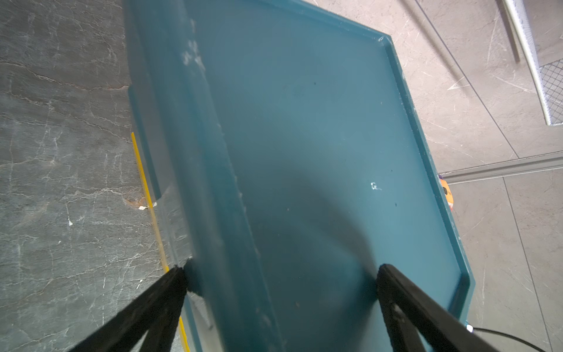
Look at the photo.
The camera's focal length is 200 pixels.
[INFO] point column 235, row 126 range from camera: 74 millimeters
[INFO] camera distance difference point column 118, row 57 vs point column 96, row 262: 50 millimeters
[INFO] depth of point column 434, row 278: 130 millimeters
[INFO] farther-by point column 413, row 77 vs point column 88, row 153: 176 millimeters
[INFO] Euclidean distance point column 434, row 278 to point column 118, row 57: 384 millimeters
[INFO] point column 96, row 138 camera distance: 219 millimeters
